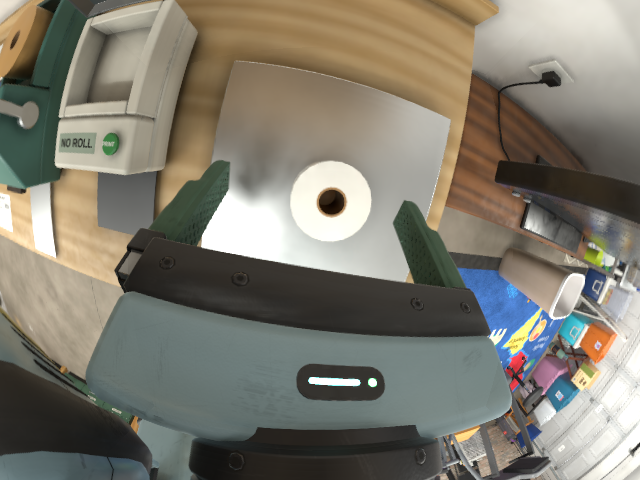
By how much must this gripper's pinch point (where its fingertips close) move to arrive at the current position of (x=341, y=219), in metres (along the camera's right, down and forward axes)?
(0.023, 0.009, 0.091)

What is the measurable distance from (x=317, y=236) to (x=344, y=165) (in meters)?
0.07

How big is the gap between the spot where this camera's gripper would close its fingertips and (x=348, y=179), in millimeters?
89

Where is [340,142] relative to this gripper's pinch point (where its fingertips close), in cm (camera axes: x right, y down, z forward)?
(2.6, -8.5, 12.2)

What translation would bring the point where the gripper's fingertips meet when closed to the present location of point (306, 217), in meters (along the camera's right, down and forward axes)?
(-0.011, 0.008, 0.087)

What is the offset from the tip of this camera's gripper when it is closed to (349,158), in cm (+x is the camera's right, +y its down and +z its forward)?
(3.7, -6.7, 12.9)

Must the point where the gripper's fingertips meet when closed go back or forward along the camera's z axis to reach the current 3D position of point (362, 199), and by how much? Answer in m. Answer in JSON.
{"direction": "forward", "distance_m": 0.087}

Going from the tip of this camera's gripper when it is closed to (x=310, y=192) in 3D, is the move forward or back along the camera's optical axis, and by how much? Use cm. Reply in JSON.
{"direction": "forward", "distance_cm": 8.0}

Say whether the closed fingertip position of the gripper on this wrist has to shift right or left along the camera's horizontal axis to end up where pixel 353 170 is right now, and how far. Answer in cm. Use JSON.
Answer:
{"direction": "right", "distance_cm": 3.4}

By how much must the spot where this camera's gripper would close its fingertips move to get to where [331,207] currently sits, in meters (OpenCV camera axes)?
(0.014, -0.007, 0.122)

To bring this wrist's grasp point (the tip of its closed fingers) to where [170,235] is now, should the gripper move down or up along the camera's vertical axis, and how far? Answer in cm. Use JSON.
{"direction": "down", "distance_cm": 2.8}

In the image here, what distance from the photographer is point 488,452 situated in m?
1.19

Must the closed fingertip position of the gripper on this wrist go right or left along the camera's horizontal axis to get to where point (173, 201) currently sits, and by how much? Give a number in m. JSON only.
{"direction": "left", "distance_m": 0.063}

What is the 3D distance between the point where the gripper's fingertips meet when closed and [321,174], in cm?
8.2

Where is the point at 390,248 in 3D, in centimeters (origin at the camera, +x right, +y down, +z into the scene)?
(9.5, 1.1, 32.0)

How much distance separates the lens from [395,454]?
28 millimetres

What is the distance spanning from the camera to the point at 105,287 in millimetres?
1273

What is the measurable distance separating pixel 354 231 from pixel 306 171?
0.251 ft

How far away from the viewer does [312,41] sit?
0.878ft

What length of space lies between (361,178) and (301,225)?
2.93 inches
